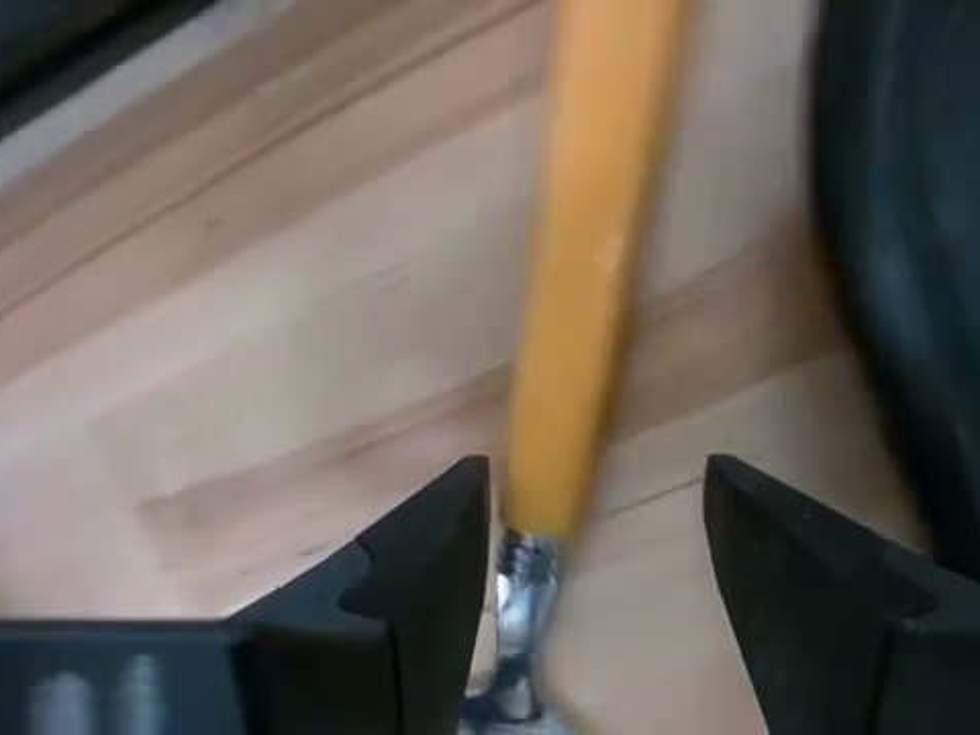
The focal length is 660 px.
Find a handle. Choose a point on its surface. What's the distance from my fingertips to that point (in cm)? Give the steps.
Where the fingertips would meet: pixel (606, 488), depth ≈ 11.0 cm
Handle: pixel (619, 33), depth ≈ 8.9 cm
Forward = object depth - fingertip depth = 8.9 - 11.0 = -2.1 cm
Right of the fingertips ≈ 0.0 cm
Down from the fingertips ≈ -6.5 cm
Total distance = sqrt(forward^2 + right^2 + down^2) = sqrt((-2.1)^2 + 0.0^2 + (-6.5)^2) = 6.8 cm
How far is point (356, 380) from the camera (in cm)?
11.6
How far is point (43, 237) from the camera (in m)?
0.118
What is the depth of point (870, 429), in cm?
10.7
